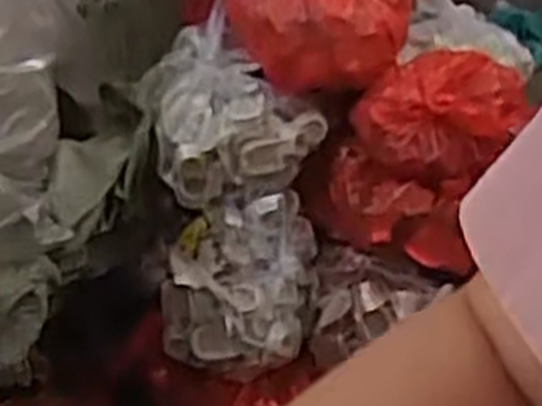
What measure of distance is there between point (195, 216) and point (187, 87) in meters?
0.16

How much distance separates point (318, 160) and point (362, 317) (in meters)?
0.21

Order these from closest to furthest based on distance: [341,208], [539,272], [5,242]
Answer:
[539,272] → [5,242] → [341,208]

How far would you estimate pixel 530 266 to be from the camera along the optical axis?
31.1cm

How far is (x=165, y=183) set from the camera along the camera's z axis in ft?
4.29

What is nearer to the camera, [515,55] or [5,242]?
[5,242]

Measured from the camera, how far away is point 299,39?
1258mm

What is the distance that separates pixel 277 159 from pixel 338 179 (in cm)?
8.5

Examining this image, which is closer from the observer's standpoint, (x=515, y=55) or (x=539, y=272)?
(x=539, y=272)

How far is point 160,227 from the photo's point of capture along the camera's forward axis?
138.0 centimetres

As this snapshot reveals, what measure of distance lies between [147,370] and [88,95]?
0.36m

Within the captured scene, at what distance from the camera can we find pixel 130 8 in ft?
4.55

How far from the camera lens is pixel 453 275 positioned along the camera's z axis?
1.26 metres

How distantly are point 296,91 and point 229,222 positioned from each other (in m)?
0.17

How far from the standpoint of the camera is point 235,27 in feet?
4.47

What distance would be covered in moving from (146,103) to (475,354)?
1.05 meters

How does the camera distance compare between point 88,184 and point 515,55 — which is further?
point 515,55

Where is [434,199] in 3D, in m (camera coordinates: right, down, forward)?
(0.187, -0.005, 1.240)

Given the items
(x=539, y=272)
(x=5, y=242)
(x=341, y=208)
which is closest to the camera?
(x=539, y=272)

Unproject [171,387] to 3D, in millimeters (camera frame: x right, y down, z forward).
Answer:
(-123, 230, 1371)

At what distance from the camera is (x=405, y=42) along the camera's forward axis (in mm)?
1369

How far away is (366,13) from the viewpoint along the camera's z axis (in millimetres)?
1293

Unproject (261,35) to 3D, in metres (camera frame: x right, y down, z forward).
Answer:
(-0.012, -0.206, 1.335)
